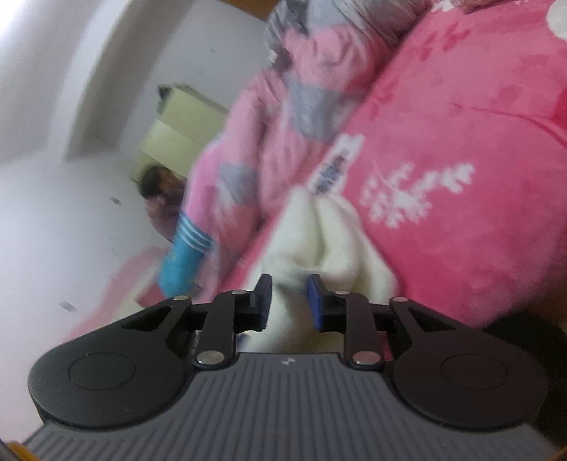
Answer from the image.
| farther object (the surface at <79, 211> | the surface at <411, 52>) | surface at <79, 211> |
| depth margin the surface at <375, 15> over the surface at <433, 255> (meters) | 0.331 |
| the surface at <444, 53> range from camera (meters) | 0.302 |
